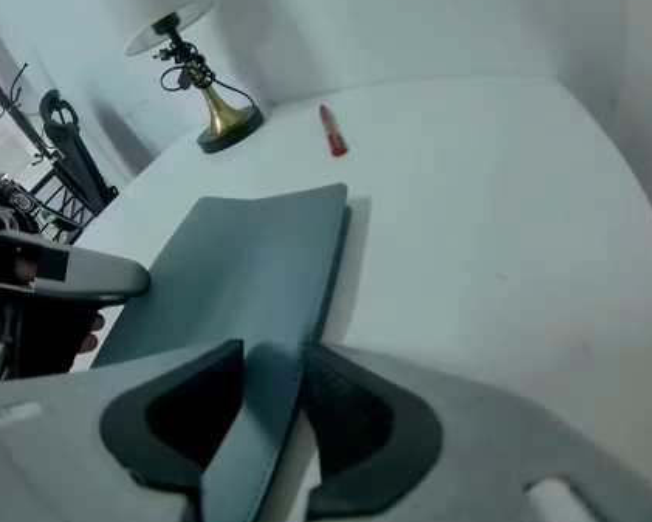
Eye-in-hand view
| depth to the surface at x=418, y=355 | 4.4 inches |
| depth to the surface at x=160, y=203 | 11.4 inches |
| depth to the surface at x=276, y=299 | 5.3 inches |
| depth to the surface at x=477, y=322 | 4.4 inches |
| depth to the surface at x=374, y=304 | 5.2 inches |
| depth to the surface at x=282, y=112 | 13.7 inches |
